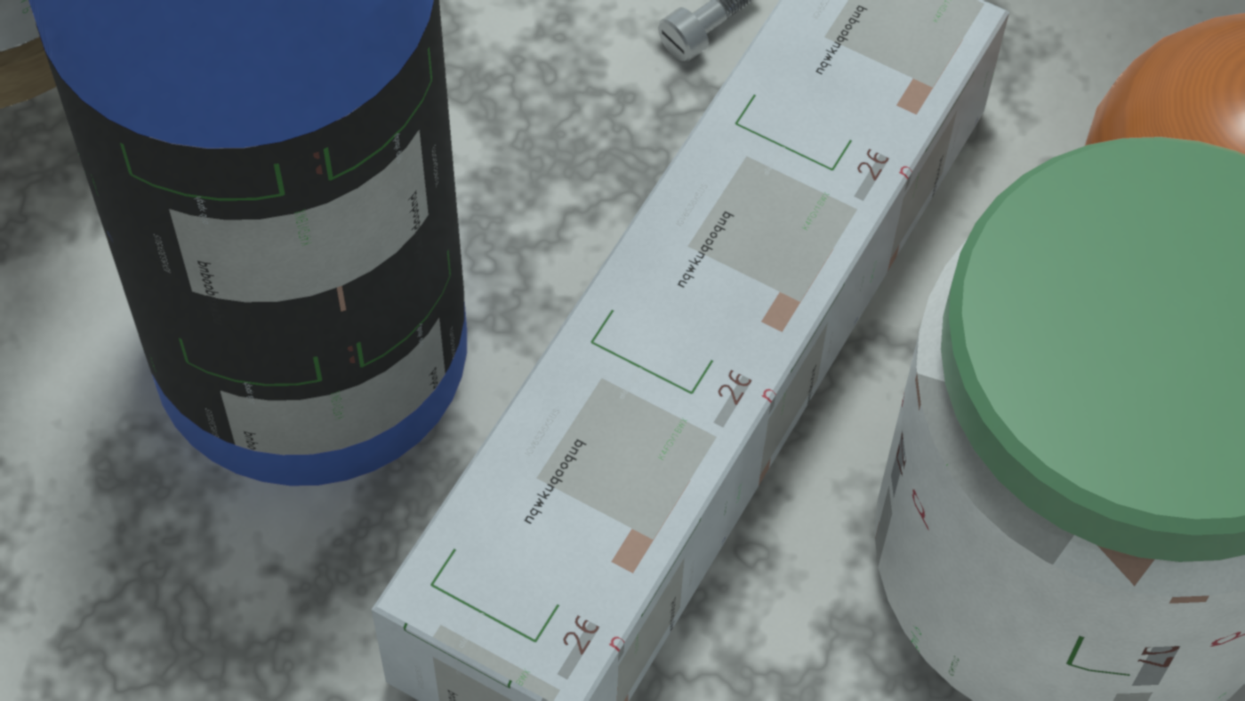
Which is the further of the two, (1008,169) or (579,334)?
(1008,169)

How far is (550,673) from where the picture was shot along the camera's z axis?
1.479ft

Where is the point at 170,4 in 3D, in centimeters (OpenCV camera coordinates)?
(-6.9, -5.3, 37.4)

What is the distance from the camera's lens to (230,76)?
382mm

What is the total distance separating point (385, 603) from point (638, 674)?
0.057 meters

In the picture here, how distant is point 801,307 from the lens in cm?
48.9

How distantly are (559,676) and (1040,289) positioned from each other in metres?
0.113

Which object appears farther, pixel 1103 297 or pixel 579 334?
pixel 579 334

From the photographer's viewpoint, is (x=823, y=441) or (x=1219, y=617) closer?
(x=1219, y=617)

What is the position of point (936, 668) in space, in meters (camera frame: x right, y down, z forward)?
(0.062, 0.063, 0.486)

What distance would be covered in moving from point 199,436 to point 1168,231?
0.664ft

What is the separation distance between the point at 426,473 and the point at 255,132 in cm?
13.4

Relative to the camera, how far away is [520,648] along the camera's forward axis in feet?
1.486

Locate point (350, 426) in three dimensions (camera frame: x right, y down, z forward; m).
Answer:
(-0.055, 0.015, 0.492)

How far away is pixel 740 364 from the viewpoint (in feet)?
1.582

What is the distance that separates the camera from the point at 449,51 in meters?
0.565

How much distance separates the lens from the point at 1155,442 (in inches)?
16.11

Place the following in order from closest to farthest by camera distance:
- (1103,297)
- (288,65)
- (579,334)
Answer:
(288,65), (1103,297), (579,334)

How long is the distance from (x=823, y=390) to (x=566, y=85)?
0.096 m

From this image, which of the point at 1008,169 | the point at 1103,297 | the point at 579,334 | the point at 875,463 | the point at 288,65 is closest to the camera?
the point at 288,65

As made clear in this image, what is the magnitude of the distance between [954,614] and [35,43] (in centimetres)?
21.7

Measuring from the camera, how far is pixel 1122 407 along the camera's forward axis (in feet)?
1.352

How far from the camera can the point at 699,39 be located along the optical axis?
21.93 inches
